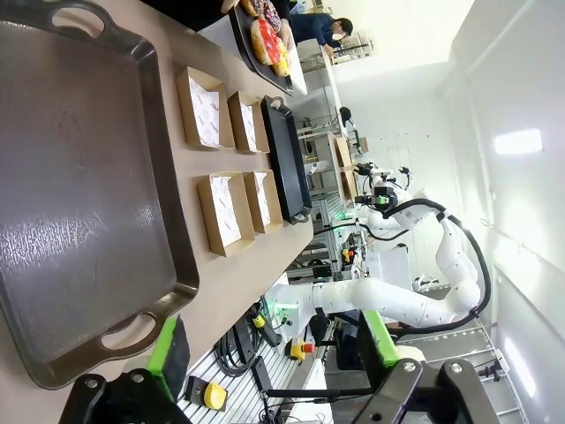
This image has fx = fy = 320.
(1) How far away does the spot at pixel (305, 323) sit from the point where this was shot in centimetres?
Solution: 112
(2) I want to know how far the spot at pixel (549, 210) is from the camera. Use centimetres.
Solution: 211
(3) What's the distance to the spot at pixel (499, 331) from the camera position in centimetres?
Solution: 331
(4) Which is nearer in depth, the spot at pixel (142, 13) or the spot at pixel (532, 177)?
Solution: spot at pixel (142, 13)
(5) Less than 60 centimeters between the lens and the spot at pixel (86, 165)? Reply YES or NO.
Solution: YES
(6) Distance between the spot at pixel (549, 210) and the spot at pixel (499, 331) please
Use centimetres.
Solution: 202
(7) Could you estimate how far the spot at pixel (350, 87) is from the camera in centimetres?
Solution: 422
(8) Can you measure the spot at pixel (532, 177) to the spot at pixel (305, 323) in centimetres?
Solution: 268
